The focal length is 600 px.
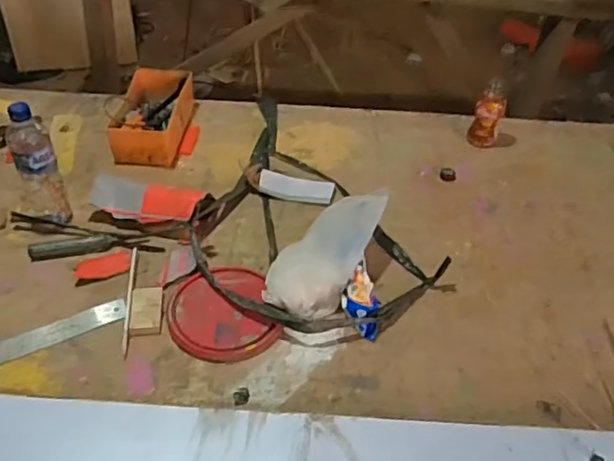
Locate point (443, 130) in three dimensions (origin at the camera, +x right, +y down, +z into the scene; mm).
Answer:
(310, -227, 1376)

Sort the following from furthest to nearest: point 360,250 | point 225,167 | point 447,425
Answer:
1. point 225,167
2. point 360,250
3. point 447,425

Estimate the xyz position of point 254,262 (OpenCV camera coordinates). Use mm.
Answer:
(-89, 54, 1024)

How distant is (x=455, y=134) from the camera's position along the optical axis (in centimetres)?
135.9

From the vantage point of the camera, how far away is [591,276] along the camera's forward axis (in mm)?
1048

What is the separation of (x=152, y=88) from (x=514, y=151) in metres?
0.812

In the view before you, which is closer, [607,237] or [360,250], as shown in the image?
[360,250]

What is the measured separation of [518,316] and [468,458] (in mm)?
301

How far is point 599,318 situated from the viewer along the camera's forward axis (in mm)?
967

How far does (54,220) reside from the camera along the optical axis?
1104mm

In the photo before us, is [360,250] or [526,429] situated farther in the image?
[360,250]

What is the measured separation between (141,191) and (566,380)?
754mm

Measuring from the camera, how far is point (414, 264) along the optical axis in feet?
3.435

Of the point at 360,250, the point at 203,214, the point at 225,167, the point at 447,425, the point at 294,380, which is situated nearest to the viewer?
the point at 447,425

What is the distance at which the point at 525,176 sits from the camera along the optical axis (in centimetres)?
124.6

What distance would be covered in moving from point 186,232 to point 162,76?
0.495m

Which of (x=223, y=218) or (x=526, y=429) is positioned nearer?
(x=526, y=429)

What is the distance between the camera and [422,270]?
40.08 inches

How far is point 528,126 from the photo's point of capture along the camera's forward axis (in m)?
1.374

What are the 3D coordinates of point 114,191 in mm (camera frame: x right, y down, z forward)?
(-347, -70, 1081)

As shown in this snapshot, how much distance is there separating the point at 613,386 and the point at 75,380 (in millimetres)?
763

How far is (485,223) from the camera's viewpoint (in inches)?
44.59

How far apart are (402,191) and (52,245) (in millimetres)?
655
